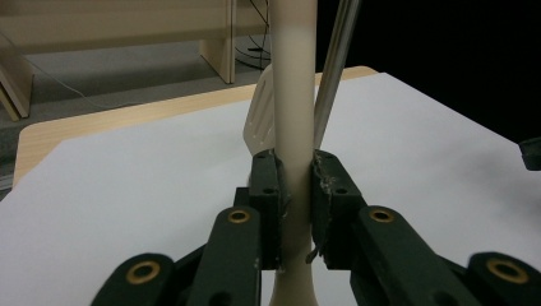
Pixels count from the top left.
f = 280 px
point (447, 120) or the handle at (292, 96) nearer to camera The handle at (292, 96).
Point (64, 73) vs point (180, 185), which is nearer the lens? Point (180, 185).
quick q: point (23, 147) under 9 inches from the cam? Yes or no? No.
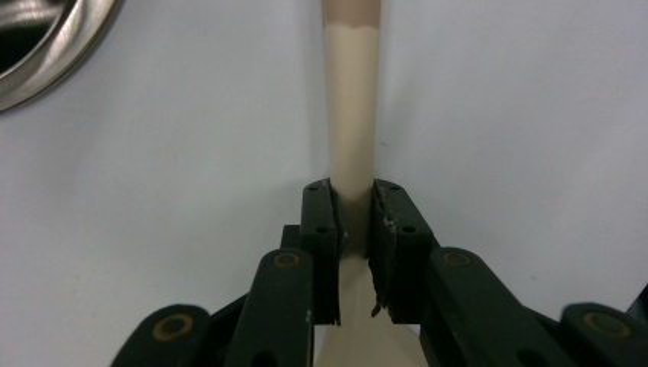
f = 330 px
quick q: point (404, 193) under 1.5 inches from the cam? Yes or no? No.
